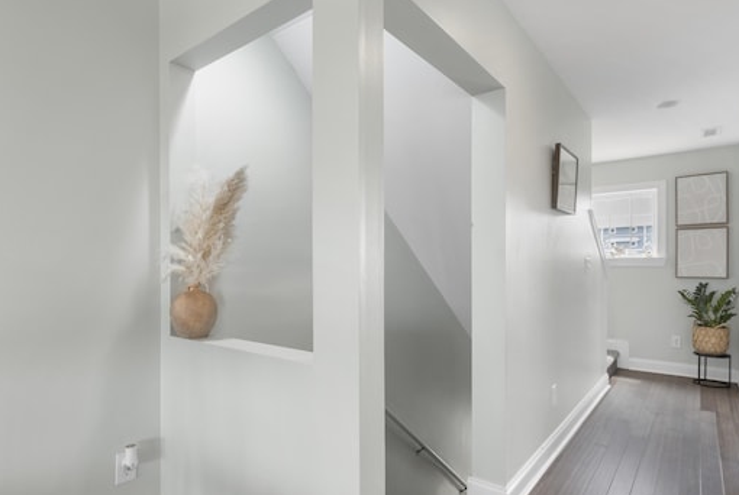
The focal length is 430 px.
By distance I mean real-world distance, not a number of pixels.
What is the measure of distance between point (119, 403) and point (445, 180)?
2024 millimetres

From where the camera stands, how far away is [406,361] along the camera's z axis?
3405mm

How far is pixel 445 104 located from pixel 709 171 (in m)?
3.82

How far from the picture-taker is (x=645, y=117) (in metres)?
3.69

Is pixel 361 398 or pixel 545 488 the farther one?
pixel 545 488

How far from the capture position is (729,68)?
2782 mm

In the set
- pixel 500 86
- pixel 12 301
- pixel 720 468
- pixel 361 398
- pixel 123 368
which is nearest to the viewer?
pixel 361 398

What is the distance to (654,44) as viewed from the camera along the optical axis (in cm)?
249

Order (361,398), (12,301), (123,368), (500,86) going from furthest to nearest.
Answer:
1. (500,86)
2. (123,368)
3. (12,301)
4. (361,398)

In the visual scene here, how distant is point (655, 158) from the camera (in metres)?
4.93

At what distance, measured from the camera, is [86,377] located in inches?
63.4

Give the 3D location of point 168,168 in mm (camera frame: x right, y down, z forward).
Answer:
(-851, -332, 1840)

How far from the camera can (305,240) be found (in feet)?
8.68

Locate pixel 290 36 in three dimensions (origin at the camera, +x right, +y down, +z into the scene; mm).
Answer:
(-441, -1171, 2471)

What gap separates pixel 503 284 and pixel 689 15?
63.9 inches

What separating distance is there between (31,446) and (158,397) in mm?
461

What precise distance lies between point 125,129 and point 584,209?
10.5 feet

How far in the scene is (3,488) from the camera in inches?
54.7

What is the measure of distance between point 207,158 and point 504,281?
1.51 metres

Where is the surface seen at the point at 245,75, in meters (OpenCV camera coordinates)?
(-0.64, -0.89, 2.29)

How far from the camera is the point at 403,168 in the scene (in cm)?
276

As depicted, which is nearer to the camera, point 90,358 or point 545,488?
point 90,358

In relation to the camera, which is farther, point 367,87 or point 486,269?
point 486,269
